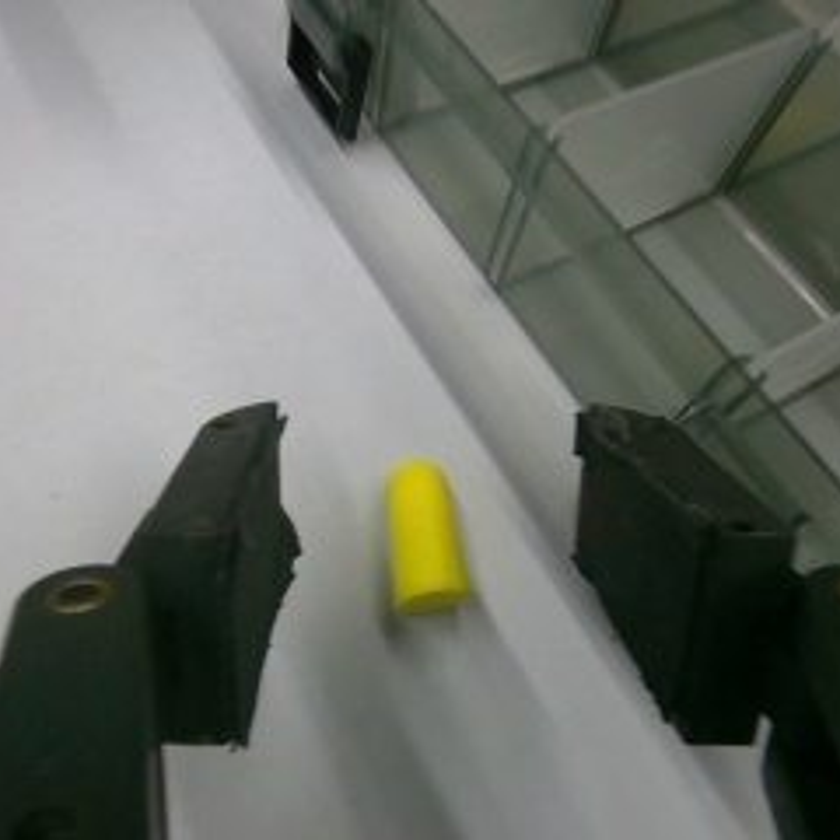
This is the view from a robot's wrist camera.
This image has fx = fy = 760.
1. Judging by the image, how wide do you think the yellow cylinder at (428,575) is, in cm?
Just about 1.0 centimetres.
